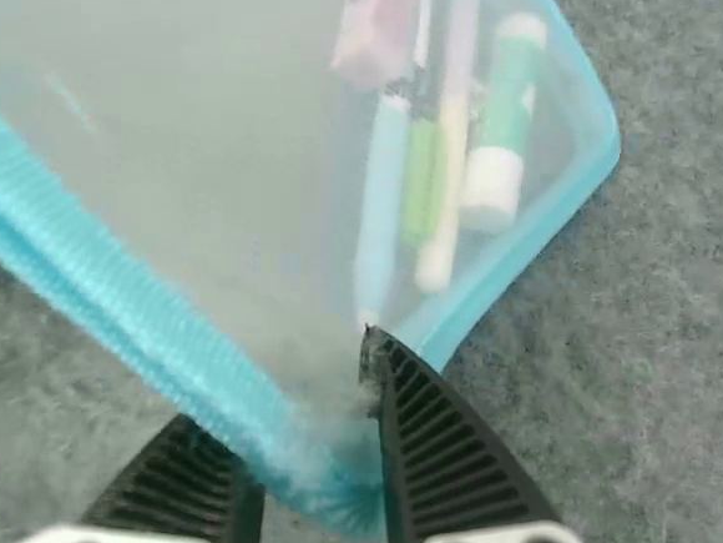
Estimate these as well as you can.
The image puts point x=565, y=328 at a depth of 20.0 cm.
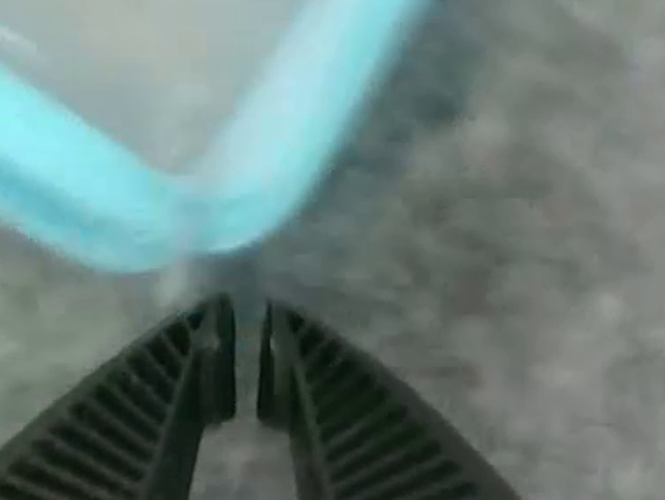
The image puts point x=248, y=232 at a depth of 14.5 cm.
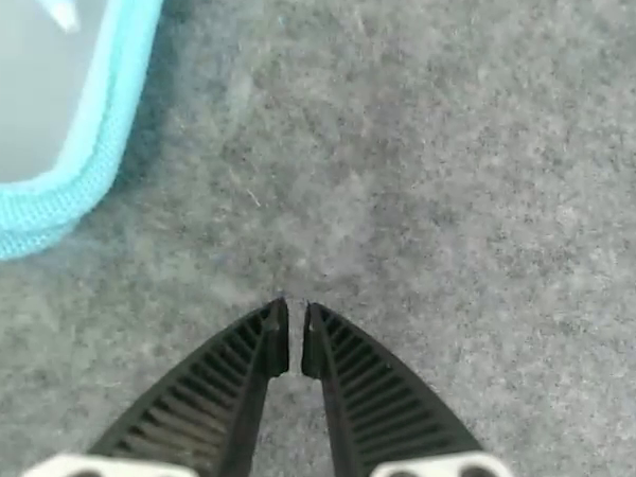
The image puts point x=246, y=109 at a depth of 14.6 cm.
